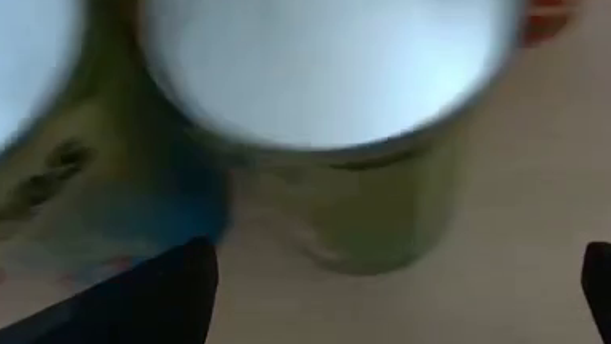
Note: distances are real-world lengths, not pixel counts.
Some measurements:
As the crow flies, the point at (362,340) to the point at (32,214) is 4.0 in.
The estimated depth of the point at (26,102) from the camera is 3.8 in.
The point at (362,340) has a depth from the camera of 6.5 in.
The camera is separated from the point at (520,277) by 6.5 in.
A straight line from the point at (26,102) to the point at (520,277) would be 5.8 in long.
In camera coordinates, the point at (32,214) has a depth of 4.6 in.
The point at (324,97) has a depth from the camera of 3.4 in.
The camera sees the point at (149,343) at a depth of 3.1 in.
